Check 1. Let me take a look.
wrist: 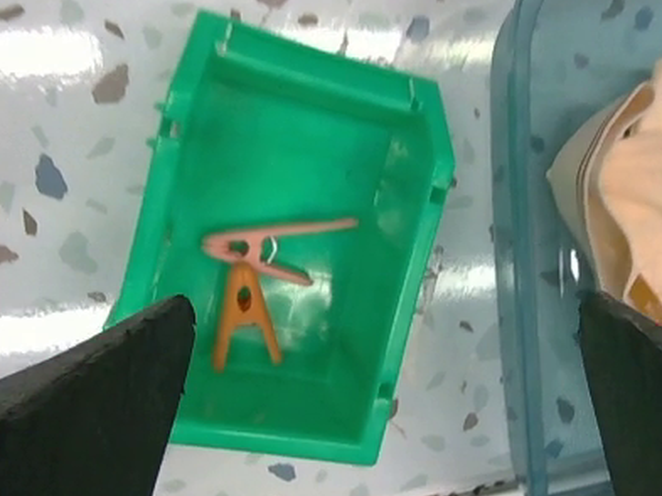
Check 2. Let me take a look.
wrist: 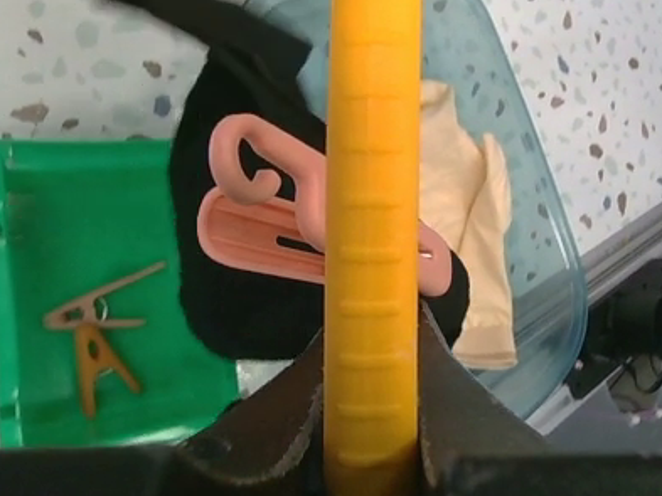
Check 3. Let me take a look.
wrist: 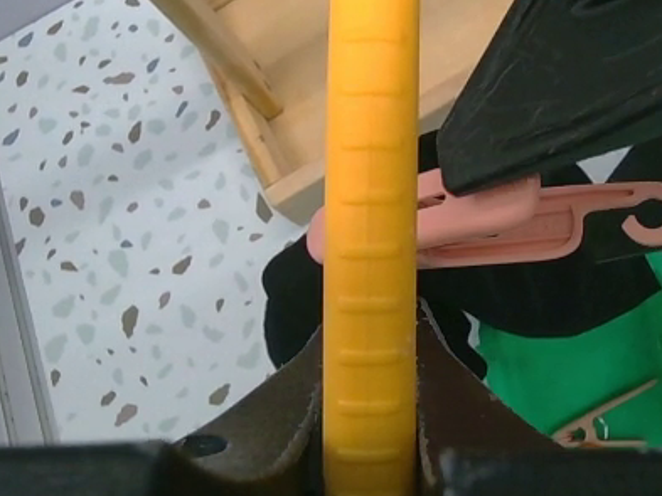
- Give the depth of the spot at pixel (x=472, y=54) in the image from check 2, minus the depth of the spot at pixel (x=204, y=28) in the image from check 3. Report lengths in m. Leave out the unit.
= 0.165
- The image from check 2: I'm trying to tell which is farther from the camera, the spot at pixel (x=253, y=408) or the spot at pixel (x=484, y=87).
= spot at pixel (x=484, y=87)
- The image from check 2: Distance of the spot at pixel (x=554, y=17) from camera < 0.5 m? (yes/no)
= No
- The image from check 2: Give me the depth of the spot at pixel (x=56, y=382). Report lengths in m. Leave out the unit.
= 0.430
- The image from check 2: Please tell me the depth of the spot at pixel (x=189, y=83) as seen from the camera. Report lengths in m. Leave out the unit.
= 0.480
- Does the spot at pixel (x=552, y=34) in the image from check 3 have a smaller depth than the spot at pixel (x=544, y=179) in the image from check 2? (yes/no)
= Yes
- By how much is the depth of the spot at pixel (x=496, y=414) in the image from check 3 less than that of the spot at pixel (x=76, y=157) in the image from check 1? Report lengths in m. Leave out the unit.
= 0.250
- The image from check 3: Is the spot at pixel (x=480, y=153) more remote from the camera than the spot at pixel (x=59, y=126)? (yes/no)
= No
